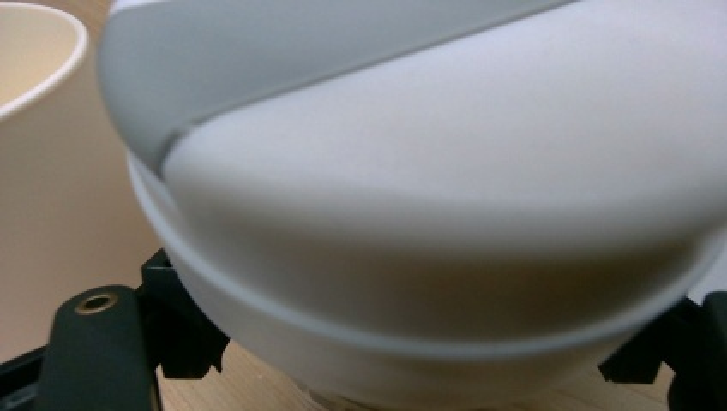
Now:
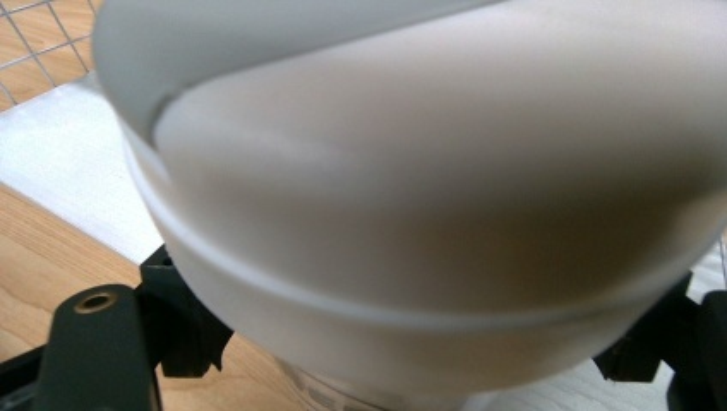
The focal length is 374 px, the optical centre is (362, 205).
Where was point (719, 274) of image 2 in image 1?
out of view
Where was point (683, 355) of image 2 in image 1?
on the gripper
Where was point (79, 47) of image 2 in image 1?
out of view
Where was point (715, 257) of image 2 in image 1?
out of view
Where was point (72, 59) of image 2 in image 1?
out of view
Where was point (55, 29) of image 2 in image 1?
out of view
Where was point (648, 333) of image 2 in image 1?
on the gripper
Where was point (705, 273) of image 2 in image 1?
out of view
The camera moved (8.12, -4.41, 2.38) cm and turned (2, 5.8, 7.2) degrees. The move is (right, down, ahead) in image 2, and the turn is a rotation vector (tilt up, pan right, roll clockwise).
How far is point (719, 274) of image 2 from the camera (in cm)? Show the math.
Same point in image 1: out of view, so can't triangulate
Estimated depth ≈ 15.2 cm
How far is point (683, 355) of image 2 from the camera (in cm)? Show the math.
Same point in image 1: it moves with the camera, so can't triangulate
Estimated depth ≈ 6.8 cm
